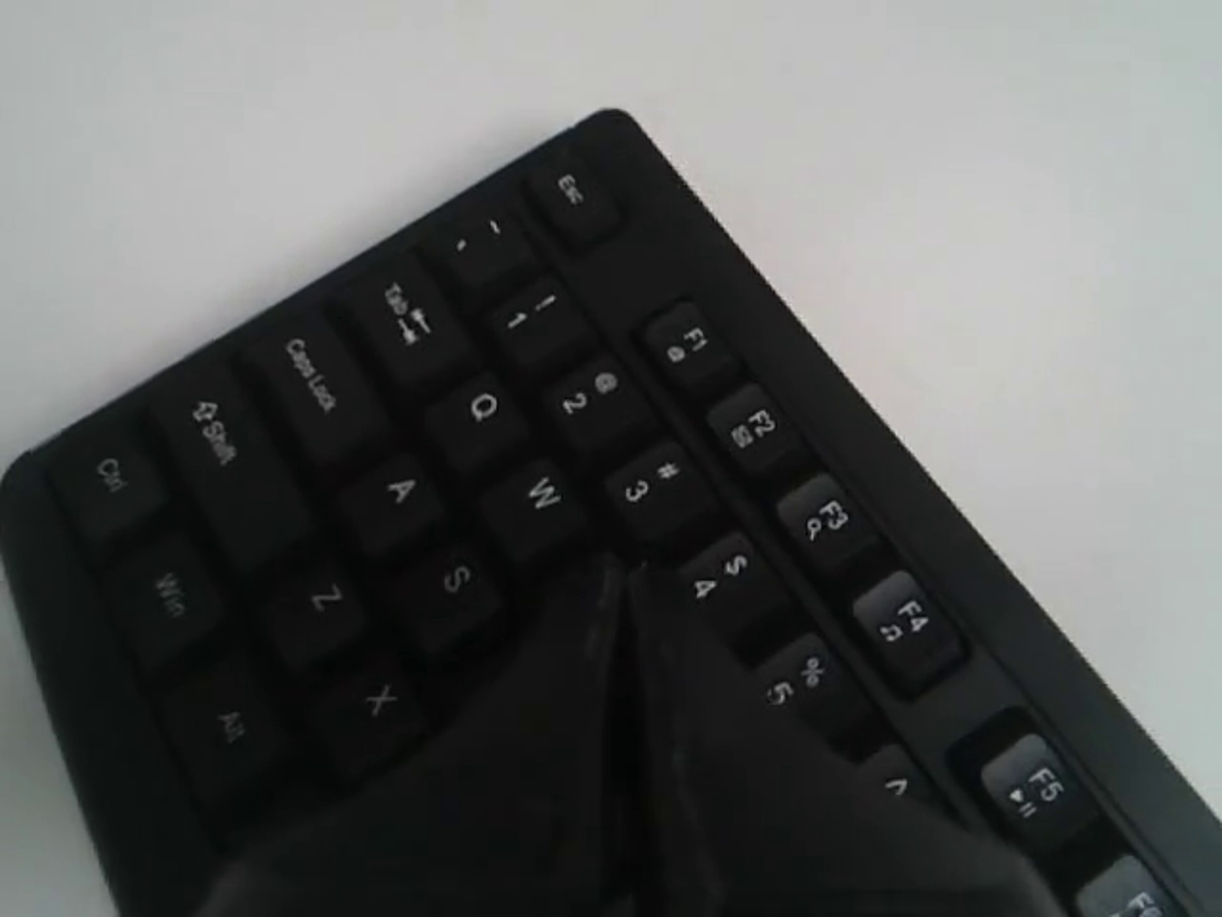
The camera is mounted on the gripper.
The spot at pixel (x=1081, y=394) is 0.0 cm above the table.
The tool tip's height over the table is 4.4 cm.
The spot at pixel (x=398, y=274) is 1.7 cm above the table.
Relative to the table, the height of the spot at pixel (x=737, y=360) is 1.9 cm.
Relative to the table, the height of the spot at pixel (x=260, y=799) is 1.5 cm.
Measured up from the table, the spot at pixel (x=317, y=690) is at 1.6 cm.
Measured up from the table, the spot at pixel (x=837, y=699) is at 2.0 cm.
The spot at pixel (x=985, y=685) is 1.9 cm above the table.
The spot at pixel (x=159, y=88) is 0.0 cm above the table.
